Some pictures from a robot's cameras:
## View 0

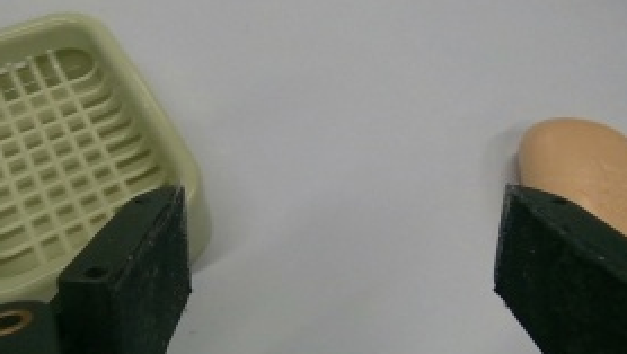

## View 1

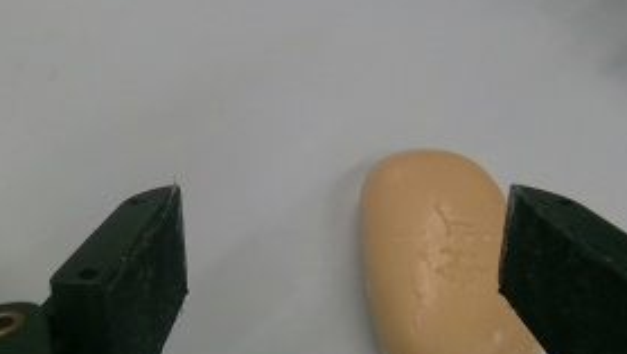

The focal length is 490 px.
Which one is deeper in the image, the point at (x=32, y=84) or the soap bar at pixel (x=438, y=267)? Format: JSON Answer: {"answer": "point at (x=32, y=84)"}
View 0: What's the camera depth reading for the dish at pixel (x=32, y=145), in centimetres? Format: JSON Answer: {"answer_cm": 18.8}
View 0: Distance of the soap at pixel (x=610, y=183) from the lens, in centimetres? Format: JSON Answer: {"answer_cm": 19.7}
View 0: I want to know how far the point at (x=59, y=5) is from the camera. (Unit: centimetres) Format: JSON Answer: {"answer_cm": 25.9}
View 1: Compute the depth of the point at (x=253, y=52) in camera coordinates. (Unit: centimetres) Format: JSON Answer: {"answer_cm": 23.7}
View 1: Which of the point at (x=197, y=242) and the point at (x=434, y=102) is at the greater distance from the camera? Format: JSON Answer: {"answer": "point at (x=434, y=102)"}
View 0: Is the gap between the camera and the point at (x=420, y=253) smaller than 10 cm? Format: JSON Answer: {"answer": false}
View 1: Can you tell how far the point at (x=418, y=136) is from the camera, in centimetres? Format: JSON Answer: {"answer_cm": 21.9}
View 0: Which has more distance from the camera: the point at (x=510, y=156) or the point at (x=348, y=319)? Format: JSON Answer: {"answer": "point at (x=510, y=156)"}
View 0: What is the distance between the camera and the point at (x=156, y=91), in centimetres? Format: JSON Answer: {"answer_cm": 23.1}
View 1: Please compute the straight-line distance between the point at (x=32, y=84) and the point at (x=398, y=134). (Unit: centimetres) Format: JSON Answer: {"answer_cm": 16.5}
